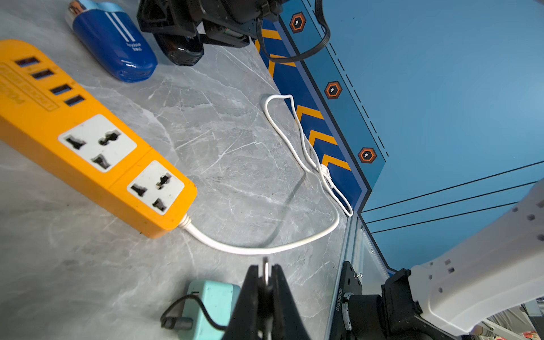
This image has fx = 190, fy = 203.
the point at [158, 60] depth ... 25.0 centimetres
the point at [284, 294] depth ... 7.4 centimetres
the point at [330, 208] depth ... 48.1 centimetres
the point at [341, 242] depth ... 45.6 centimetres
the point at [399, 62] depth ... 45.5 centimetres
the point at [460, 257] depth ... 22.4 centimetres
